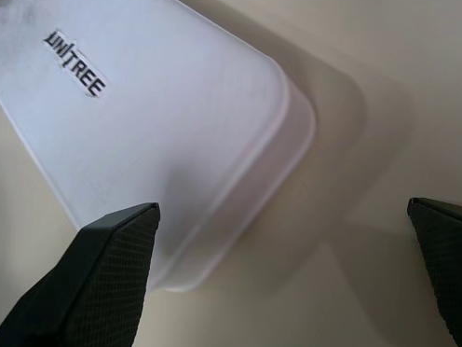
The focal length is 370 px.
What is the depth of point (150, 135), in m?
0.118
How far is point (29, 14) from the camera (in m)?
0.181
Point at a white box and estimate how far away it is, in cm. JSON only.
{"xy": [135, 101], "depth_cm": 12.6}
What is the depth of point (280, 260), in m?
0.114
